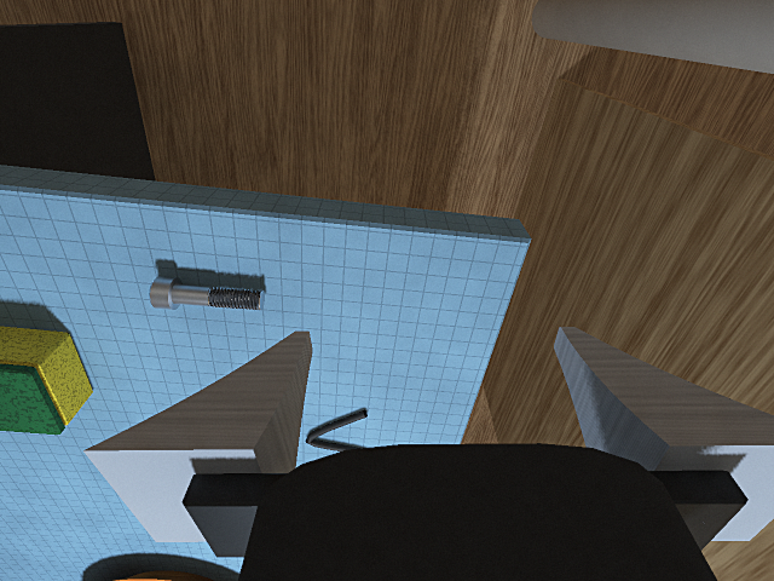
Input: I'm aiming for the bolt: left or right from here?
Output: Left.
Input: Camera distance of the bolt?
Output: Roughly 9.0 inches.
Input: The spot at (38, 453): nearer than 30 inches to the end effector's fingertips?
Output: Yep.
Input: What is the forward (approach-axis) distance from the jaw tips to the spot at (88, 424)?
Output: Roughly 4.1 inches.
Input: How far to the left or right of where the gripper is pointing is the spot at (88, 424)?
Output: Left 9.6 inches.
